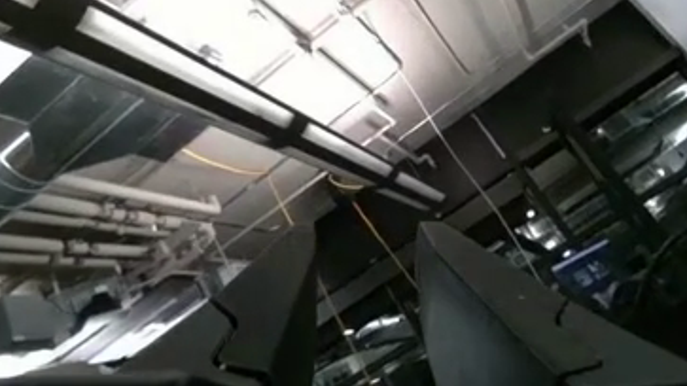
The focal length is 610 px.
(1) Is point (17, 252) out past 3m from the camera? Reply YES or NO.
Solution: YES
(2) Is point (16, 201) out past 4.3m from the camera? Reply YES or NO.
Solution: NO
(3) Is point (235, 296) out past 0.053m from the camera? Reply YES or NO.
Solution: YES
